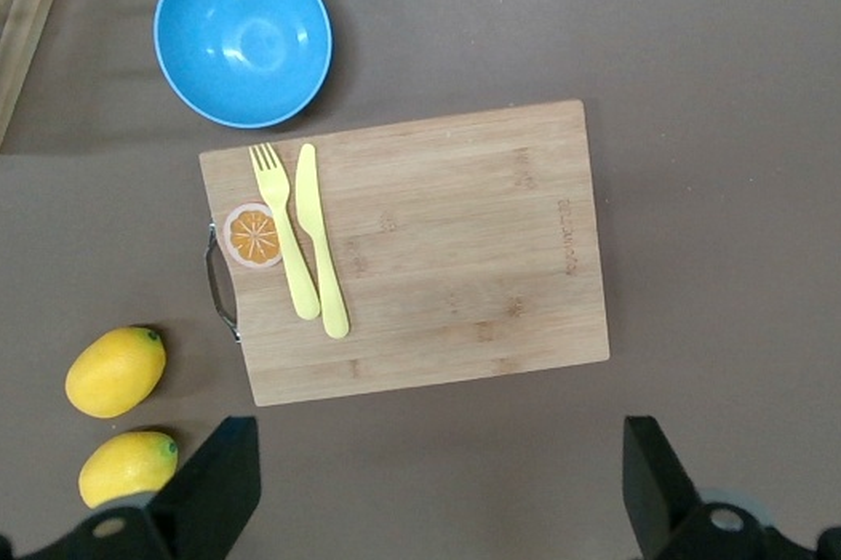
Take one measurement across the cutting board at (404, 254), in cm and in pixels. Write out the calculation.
True span ≈ 32.3 cm
Edges: (230, 277), (597, 229)
Apparent span = sqrt((597 - 230)^2 + (277 - 229)^2) = 370 px
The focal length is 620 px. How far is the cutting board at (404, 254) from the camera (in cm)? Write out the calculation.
Depth = focal length * true span / apparent span = 620 * 32.3 / 370 = 54.1 cm
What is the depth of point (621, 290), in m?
0.565
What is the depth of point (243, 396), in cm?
57.6
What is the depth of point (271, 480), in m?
0.591
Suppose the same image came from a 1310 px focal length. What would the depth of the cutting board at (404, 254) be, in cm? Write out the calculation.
Depth = focal length * true span / apparent span = 1310 * 32.3 / 370 = 114.4 cm
